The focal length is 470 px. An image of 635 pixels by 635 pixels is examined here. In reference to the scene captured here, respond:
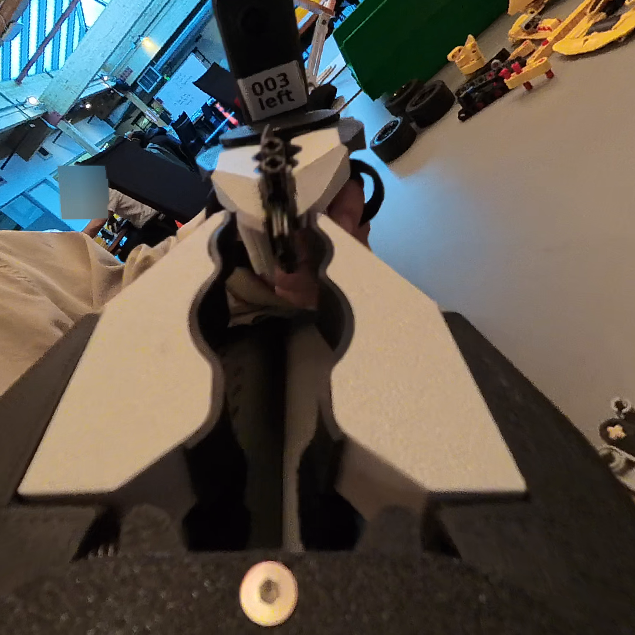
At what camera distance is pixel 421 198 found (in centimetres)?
37.2

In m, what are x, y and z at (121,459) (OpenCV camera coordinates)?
(-0.028, 0.020, 0.067)

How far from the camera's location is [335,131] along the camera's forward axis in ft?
0.776

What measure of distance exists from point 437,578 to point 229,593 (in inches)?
0.88

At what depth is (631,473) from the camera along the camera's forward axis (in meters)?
0.132

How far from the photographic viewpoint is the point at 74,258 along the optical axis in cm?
46.3

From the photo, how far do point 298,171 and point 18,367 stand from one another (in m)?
0.288

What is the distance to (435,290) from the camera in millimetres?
286

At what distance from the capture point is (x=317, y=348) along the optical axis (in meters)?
0.339

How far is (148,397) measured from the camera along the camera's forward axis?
7.6 centimetres

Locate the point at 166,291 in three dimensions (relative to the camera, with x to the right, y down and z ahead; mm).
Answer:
(-32, -6, 98)

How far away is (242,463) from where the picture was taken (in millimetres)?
279

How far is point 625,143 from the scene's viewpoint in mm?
252

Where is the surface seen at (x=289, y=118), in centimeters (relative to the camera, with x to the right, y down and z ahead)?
(-1.9, -12.2, 27.4)
